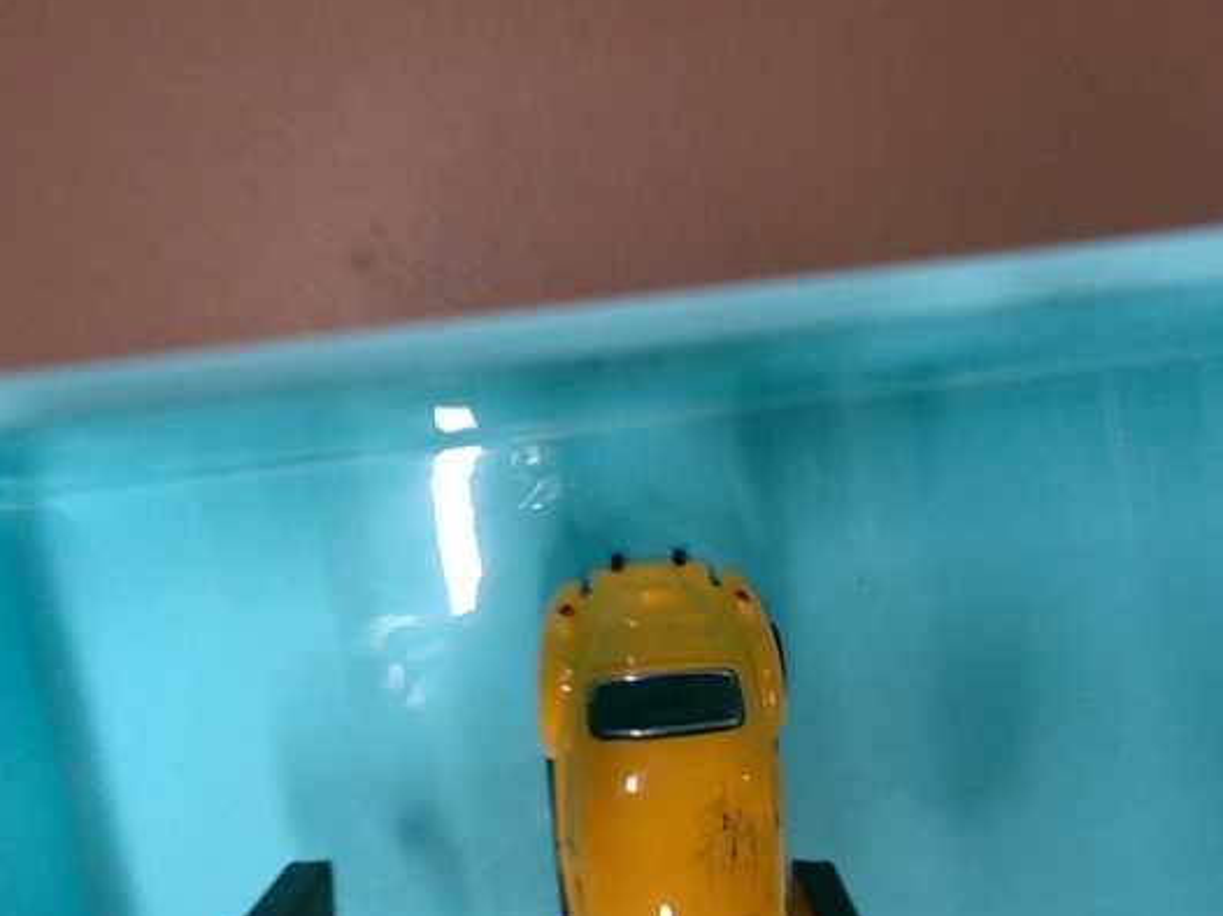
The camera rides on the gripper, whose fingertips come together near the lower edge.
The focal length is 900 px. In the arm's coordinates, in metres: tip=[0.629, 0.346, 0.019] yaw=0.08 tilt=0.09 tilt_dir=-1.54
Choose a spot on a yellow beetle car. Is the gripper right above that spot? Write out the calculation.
Yellow beetle car: pixel (670, 845)
Going straight down, the gripper lands at: (562, 890)
Error right in the picture ≈ 0.019 m
Error up in the picture ≈ 0.022 m
Picture right, in the arm's axes = (cos(yaw), sin(yaw)) = (cos(0.08), sin(0.08)) = (0.997, 0.080)
Picture up, in the arm's axes = (-sin(yaw), cos(yaw)) = (-0.080, 0.997)
Move = error right × picture right + error up × picture up = 0.019 × (0.997, 0.080) + 0.022 × (-0.080, 0.997) = (0.017, 0.023) m
Target = tip + move = (0.629, 0.346) + (0.017, 0.023) = (0.646, 0.369) m
Distance to move = √(0.017² + 0.023²) = 0.029 m
Lined up (within 0.02 m)? 0.029 ≥ 0.02, so no
